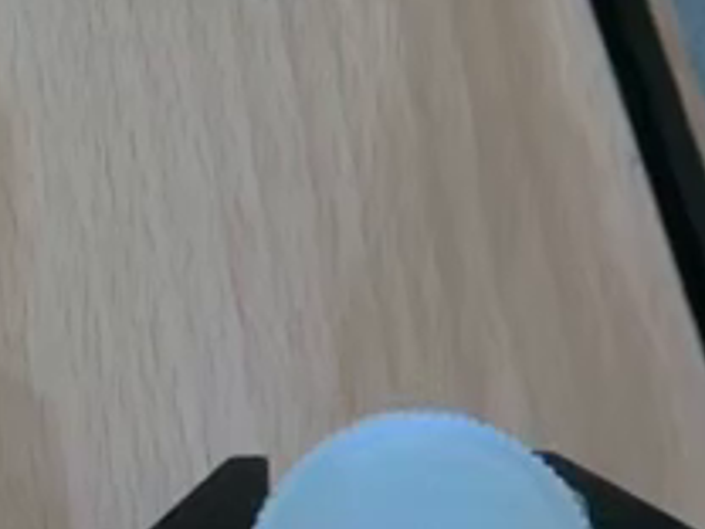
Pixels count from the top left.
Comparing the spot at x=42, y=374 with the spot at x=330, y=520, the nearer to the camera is the spot at x=330, y=520.
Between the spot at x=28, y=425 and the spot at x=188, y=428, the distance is 21 mm.
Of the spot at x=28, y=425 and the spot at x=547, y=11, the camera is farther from the spot at x=547, y=11.
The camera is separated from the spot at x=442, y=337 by 155 mm.
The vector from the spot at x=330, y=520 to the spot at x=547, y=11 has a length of 117 mm.
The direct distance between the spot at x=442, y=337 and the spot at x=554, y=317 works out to 17 mm.
